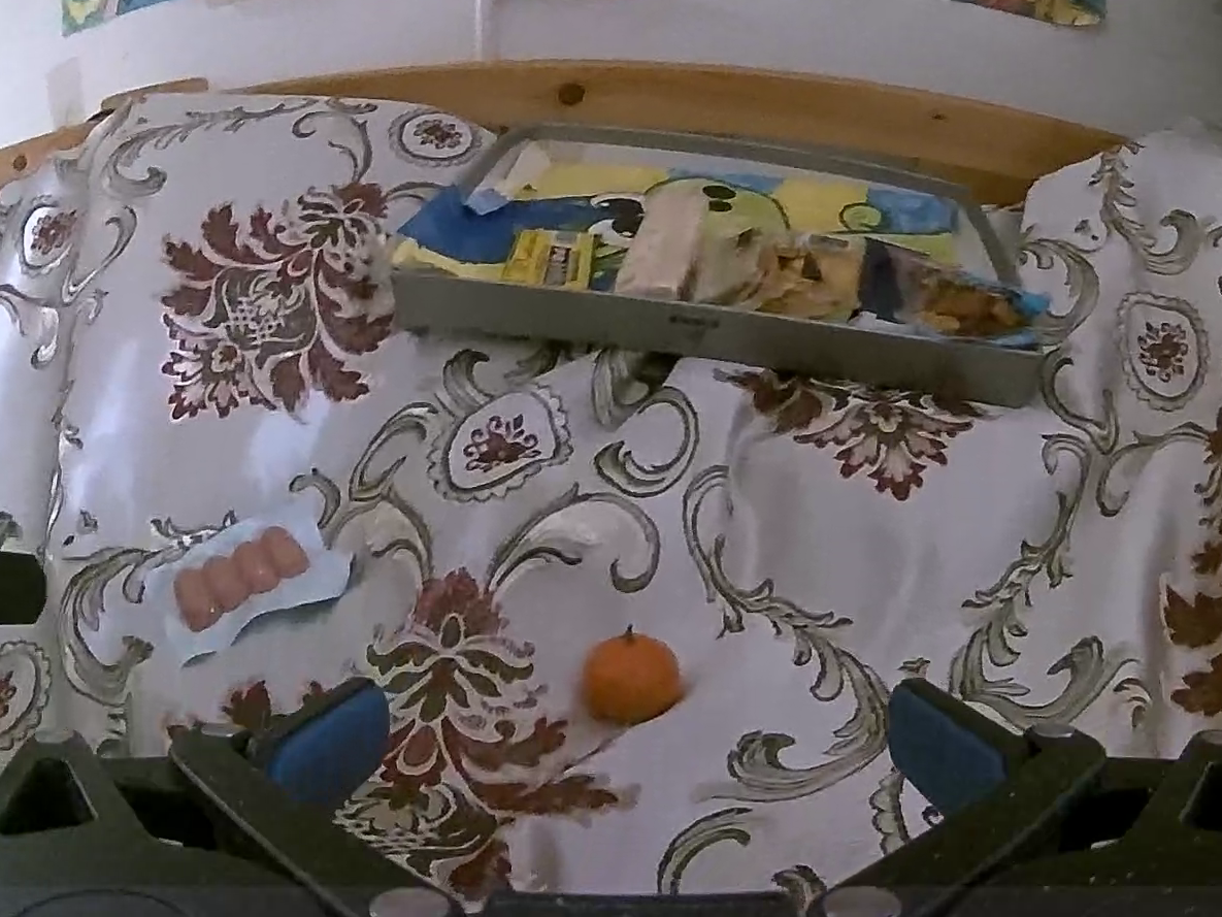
| width of the orange @ (632, 677) (m) | 0.039 |
| farther from lens, the tray @ (713, 331) or the sausages @ (243, 581) | tray |
| the orange @ (632, 677)–the tray @ (713, 331) distance (m) | 0.185 |
